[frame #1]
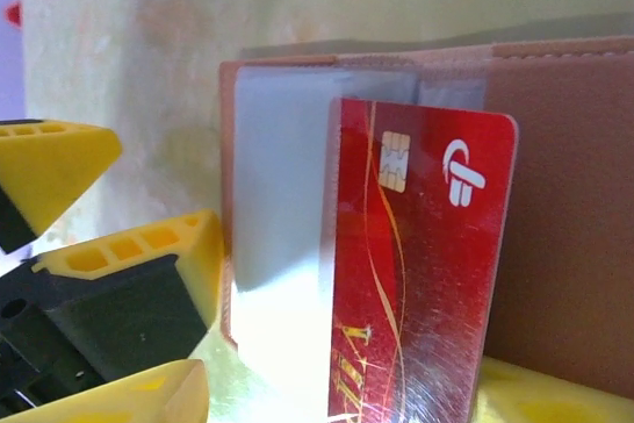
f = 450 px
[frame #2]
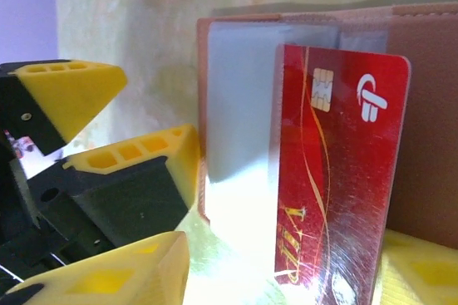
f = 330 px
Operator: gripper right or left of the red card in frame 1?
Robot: left
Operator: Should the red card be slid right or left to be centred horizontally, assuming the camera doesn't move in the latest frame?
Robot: left
